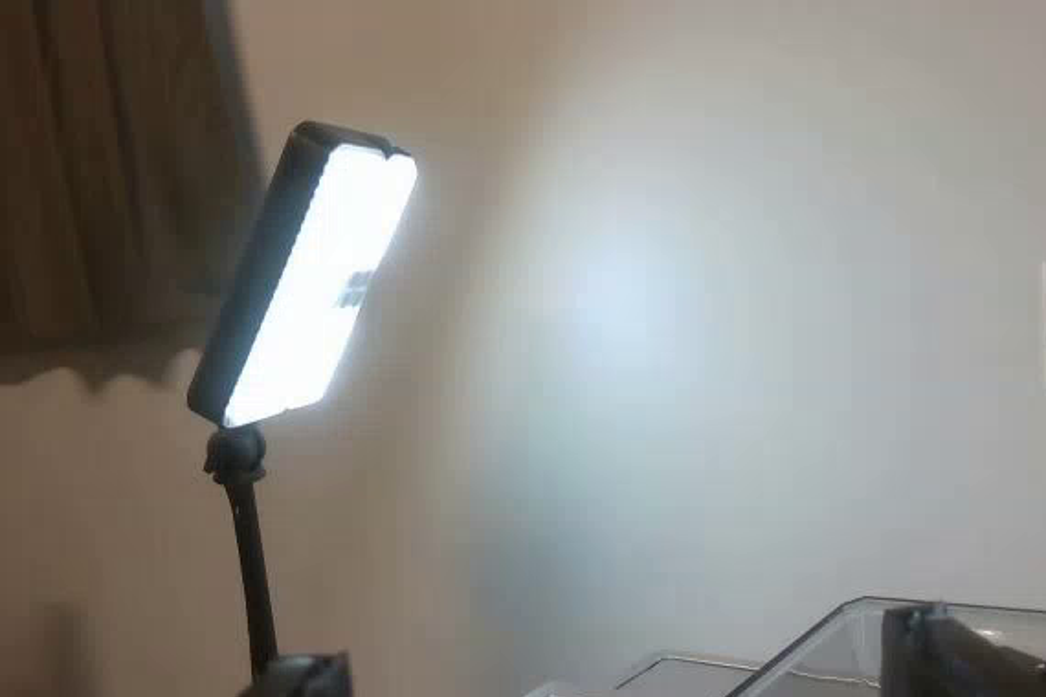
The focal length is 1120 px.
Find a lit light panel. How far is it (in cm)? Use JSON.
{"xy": [309, 276], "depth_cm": 102.9}
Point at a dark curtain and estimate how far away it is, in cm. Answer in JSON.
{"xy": [101, 175], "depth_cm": 172.1}
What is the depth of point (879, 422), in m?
1.137
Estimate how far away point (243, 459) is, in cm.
114.8
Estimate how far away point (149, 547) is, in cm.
189.8
